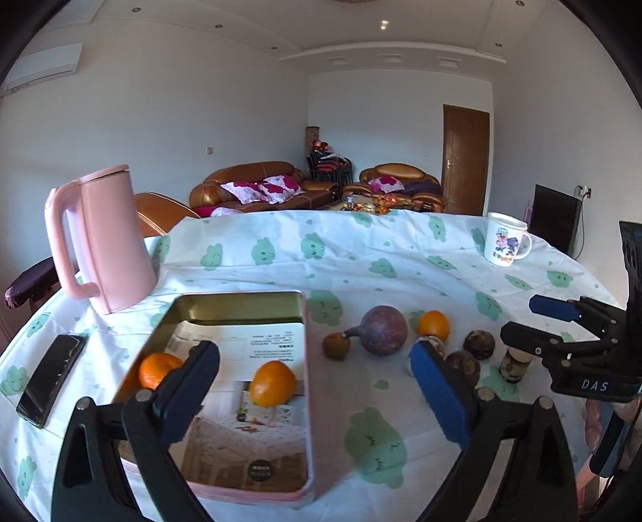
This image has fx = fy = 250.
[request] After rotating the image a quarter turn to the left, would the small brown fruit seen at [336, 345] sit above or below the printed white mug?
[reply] below
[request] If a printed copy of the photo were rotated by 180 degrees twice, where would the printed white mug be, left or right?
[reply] right
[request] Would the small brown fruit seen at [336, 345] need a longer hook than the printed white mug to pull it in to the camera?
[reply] no
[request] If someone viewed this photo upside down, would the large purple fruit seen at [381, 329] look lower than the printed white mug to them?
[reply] no
